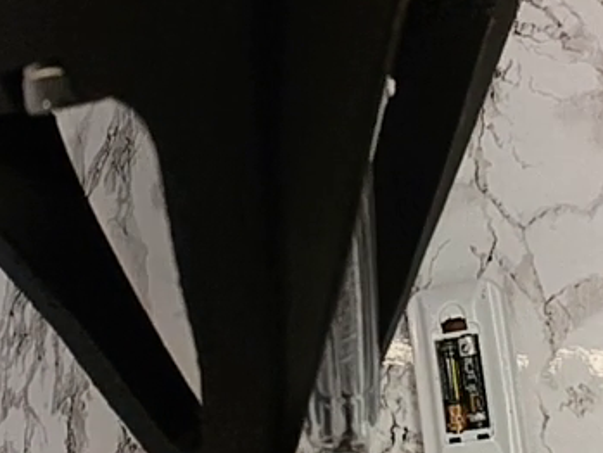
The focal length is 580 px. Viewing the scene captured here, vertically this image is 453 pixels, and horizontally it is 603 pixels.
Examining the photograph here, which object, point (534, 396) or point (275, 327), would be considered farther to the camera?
point (534, 396)

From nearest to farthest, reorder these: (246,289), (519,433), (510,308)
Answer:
(246,289) < (519,433) < (510,308)

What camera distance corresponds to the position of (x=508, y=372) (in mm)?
258

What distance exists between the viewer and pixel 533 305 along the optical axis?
275 mm

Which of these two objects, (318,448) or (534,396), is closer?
(318,448)

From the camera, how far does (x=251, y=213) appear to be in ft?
0.133

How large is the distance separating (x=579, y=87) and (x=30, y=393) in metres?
0.439

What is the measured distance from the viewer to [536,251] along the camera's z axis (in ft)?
0.921

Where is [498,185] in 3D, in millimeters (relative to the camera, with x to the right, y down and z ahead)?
(105, -21, 298)

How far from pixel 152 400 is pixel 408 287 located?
0.137 ft

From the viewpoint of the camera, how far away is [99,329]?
0.071 m

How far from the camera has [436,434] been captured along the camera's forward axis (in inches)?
10.32

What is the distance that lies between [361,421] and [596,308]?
0.714 ft

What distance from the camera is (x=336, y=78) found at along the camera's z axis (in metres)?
0.038

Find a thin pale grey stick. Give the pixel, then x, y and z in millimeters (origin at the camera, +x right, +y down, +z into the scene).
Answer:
(348, 422), at (7, 31, 89)

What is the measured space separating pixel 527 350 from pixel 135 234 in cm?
26.9

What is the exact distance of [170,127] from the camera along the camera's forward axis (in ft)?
0.126

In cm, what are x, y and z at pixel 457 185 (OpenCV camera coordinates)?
(8.4, -2.2, 30.8)
